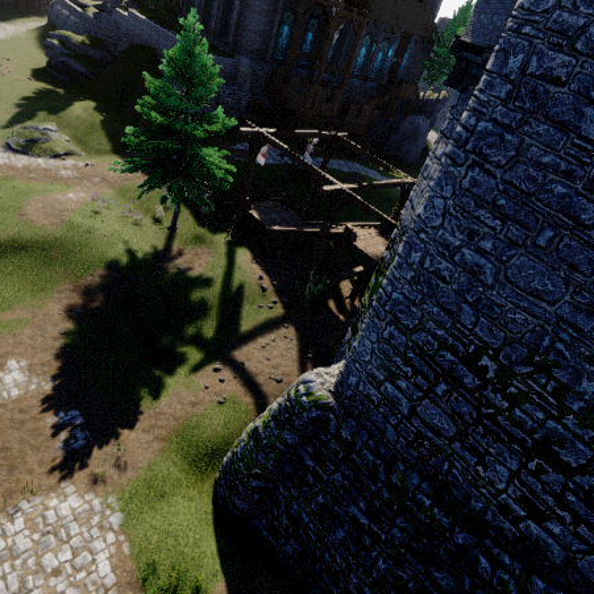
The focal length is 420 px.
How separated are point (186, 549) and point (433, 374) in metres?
8.63

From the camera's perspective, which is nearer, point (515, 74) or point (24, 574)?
point (515, 74)

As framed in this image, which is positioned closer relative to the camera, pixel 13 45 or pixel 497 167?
pixel 497 167

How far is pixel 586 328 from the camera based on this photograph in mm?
6190

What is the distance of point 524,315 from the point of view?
268 inches

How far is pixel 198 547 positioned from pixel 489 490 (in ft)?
26.9

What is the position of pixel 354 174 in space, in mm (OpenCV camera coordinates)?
(5344, -11177, 37119)

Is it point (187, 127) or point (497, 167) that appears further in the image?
point (187, 127)

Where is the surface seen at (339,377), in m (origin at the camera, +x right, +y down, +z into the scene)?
(1.10, 1.98, 10.77)

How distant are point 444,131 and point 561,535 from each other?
10.8 meters

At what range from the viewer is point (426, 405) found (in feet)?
28.8

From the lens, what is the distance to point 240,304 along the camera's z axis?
20.6 metres

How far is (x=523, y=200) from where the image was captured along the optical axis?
6.36 meters

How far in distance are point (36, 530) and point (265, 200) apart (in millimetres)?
21244

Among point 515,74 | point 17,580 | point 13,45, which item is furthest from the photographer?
point 13,45

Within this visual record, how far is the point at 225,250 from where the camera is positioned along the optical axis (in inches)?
925

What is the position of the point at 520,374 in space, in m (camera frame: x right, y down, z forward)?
(3.85, 1.31, 7.14)

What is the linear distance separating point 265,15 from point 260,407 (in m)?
32.0

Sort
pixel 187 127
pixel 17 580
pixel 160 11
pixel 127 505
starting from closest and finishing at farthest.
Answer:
pixel 17 580 → pixel 127 505 → pixel 187 127 → pixel 160 11

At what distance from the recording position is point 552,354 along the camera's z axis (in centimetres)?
666

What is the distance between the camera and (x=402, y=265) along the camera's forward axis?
841cm

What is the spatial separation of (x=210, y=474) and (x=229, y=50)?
34.2 meters

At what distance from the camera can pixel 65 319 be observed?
1817cm
